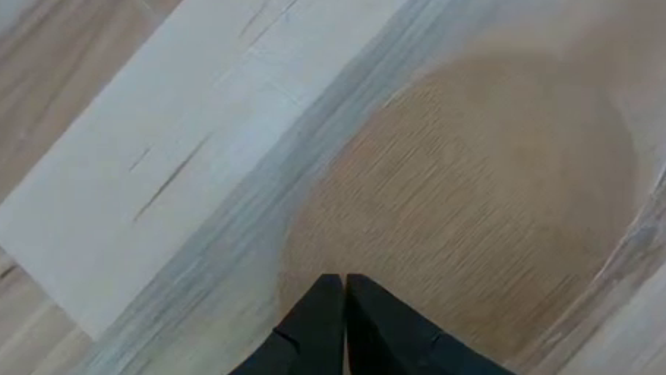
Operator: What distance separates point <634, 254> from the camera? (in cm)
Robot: 11.6 centimetres
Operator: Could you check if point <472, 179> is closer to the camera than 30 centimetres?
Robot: Yep
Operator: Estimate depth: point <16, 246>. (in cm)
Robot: 11.7 centimetres
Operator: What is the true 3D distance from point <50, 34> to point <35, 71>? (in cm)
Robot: 1.0 centimetres
